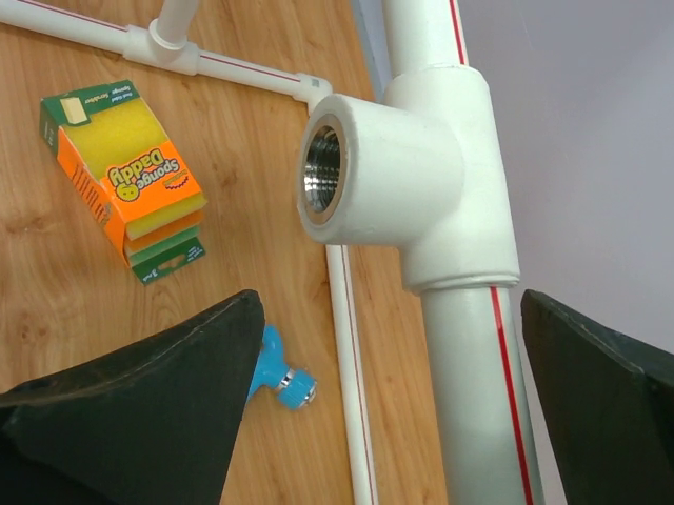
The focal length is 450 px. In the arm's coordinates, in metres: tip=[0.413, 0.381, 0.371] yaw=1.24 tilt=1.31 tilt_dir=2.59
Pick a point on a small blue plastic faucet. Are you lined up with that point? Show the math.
Small blue plastic faucet: pixel (294, 384)
Spot straight below the gripper: (378, 304)
Offset right in the picture ≈ 0.127 m (measured in the arm's xy plane; from this camera angle, the point appears left of the landing spot)
Offset up in the picture ≈ -0.003 m
Picture right, in the arm's axes = (cos(yaw), sin(yaw)) = (cos(1.24), sin(1.24)) = (0.325, 0.946)
Picture up, in the arm's axes = (-sin(yaw), cos(yaw)) = (-0.946, 0.325)
Move = offset right * picture right + offset up * picture up = 0.127 * (0.325, 0.946) + (-0.003) * (-0.946, 0.325) = (0.044, 0.119) m
Goal = tip + move = (0.413, 0.381) + (0.044, 0.119) = (0.457, 0.500) m
Length of the move = sqrt(0.044^2 + 0.119^2) = 0.127 m
Lined up (within 0.02 m)? 0.127 >= 0.02, so no
